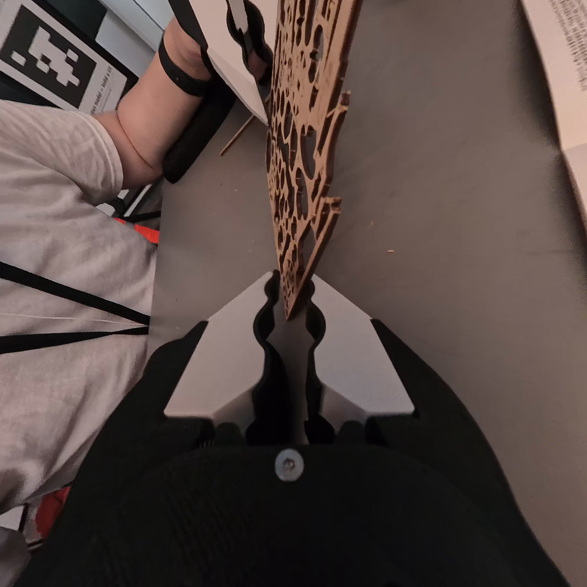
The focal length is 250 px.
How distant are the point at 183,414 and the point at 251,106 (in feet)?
0.70

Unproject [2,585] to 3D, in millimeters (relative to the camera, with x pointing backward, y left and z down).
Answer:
(-180, 213, 214)

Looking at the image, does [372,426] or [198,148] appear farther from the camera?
[198,148]

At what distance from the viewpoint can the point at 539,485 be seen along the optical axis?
0.08m

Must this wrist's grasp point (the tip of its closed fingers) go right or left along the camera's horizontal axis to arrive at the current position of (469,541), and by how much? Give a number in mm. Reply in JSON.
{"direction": "right", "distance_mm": 31}

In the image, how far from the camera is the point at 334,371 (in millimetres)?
75

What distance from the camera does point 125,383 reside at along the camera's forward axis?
0.914ft

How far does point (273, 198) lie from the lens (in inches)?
7.31

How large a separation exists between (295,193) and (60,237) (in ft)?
1.01

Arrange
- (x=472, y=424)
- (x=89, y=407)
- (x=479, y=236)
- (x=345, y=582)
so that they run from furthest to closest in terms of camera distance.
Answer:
(x=89, y=407)
(x=479, y=236)
(x=472, y=424)
(x=345, y=582)

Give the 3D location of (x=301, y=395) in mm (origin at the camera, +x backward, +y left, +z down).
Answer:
(-142, -5, 59)

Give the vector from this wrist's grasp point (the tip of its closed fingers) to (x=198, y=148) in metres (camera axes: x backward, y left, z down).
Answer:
(-0.201, 0.135, -0.195)

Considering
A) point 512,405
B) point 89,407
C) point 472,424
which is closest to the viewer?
point 472,424

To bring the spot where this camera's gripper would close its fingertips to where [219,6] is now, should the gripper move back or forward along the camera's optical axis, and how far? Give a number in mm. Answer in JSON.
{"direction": "forward", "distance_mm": 24}

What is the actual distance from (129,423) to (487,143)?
0.572 feet

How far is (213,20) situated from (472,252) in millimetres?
237

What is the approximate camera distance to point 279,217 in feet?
0.56

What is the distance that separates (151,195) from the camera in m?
2.79

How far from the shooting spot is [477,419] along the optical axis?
9.2 centimetres

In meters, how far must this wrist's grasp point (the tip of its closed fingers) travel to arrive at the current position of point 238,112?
0.27

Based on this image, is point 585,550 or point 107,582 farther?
point 585,550

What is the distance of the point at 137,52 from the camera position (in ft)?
6.37

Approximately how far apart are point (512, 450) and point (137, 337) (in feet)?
1.13

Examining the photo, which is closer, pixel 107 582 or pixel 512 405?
pixel 107 582

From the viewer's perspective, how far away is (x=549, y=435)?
3.13 inches

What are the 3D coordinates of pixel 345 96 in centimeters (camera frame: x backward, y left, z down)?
(-7.3, -1.5, -5.8)

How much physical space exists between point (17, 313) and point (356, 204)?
0.32 meters
